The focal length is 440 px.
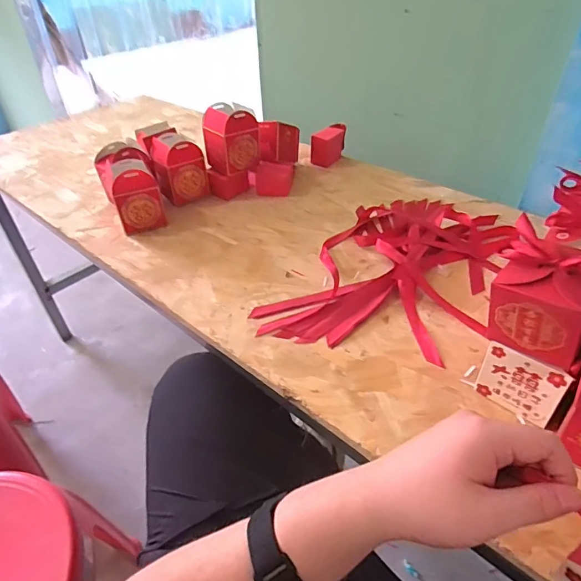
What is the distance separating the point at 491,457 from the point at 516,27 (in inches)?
43.56

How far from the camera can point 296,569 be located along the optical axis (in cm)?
28.5

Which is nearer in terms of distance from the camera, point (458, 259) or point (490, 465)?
point (490, 465)

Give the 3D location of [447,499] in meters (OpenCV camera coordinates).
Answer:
(0.093, 0.123, 0.261)

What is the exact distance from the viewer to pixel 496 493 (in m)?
0.257

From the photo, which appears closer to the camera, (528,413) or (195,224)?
(528,413)

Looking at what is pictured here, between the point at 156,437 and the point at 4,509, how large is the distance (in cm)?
34.4

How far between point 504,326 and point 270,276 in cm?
36.0

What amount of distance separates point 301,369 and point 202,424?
0.162m

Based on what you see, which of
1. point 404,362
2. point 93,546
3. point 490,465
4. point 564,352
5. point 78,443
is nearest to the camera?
point 490,465

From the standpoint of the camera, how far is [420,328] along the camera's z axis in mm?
603

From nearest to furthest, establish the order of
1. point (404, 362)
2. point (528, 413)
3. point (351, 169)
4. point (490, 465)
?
point (490, 465) < point (528, 413) < point (404, 362) < point (351, 169)

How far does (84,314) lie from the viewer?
5.233 ft

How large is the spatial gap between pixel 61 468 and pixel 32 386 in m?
0.358

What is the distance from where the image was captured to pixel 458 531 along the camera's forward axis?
0.257 metres

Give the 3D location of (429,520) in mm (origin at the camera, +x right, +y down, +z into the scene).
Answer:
(82, 137, 262)

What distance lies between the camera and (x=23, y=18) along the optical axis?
2103 millimetres

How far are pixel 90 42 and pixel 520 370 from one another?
2.110 m

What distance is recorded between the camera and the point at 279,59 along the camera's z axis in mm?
1303

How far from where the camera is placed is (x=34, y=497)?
28.40 inches

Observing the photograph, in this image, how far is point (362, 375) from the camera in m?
0.545

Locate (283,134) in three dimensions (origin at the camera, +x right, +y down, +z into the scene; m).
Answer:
(-0.016, -0.325, 0.923)

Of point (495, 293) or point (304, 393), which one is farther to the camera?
point (304, 393)
